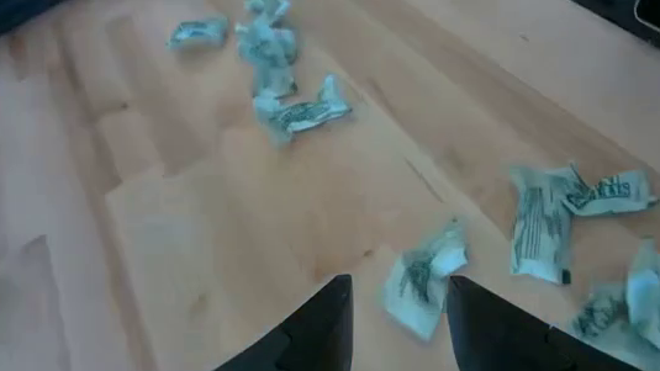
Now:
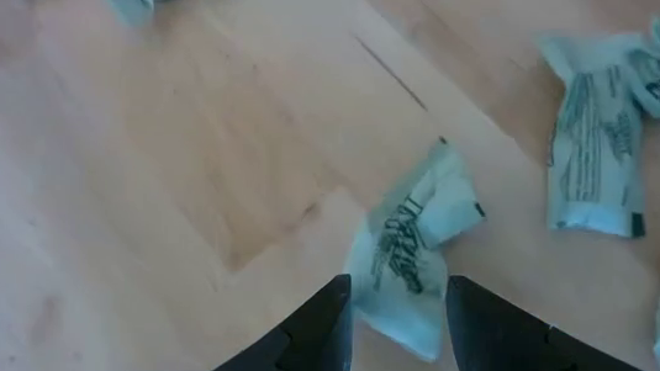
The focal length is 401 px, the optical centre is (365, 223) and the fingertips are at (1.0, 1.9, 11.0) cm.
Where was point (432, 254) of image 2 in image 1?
[437, 281]
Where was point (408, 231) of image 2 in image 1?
[425, 267]
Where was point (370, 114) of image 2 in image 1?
[410, 202]
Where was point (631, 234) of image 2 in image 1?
[560, 282]
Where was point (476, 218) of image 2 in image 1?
[464, 262]
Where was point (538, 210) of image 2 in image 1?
[505, 263]
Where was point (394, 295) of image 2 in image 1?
[412, 300]
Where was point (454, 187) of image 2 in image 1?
[455, 245]
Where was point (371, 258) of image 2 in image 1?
[401, 276]
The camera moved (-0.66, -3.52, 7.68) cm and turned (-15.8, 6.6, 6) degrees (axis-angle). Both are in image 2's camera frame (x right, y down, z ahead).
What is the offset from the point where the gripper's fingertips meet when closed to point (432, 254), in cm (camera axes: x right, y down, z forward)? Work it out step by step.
Same point in image 1: (437, 281)
Lens distortion: small
With the camera's turn undone = (437, 281) rotated by (15.8, -6.6, -6) degrees = (390, 164)
Shift in y = 164 - 254 = -90 px
Pixels from centre = 164 - 223 = -59 px
Depth = (focal length * move down - pixels from centre * move ahead) / shift = (401 * (-3.52) - (-59) * 7.68) / (-90) = (-1411.52 - (-453.12)) / (-90) = -958.4 / (-90) = 10.6 cm
Right of the camera = (x - centre x) * depth / focal length = (432 - 365) * 10.6 / 401 = 1.8 cm
Down from the camera = (y - centre y) * depth / focal length = (254 - 223) * 10.6 / 401 = 0.8 cm
From the fingertips = (right, down, depth) - fingertips = (1.8, 0.8, 10.6) - (1.0, 1.9, 11.0) = (0.8, -1.1, -0.4) cm
Between the fingers? maybe
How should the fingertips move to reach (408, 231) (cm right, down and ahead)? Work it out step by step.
Same point in image 1: (425, 267)
Lens distortion: small
With the camera's turn undone = (425, 267) rotated by (15.8, -6.6, -6) degrees = (377, 152)
Shift in y = 152 - 231 = -79 px
Pixels from centre = 152 - 223 = -71 px
Depth = (focal length * move down - pixels from centre * move ahead) / shift = (401 * (-3.52) - (-71) * 7.68) / (-79) = (-1411.52 - (-545.28)) / (-79) = -866.24 / (-79) = 11.0 cm
Right of the camera = (x - centre x) * depth / focal length = (408 - 365) * 11.0 / 401 = 1.2 cm
Down from the camera = (y - centre y) * depth / focal length = (231 - 223) * 11.0 / 401 = 0.2 cm
From the fingertips = (right, down, depth) - fingertips = (1.2, 0.2, 11.0) - (1.0, 1.9, 11.0) = (0.2, -1.7, 0.0) cm
Between the fingers? maybe
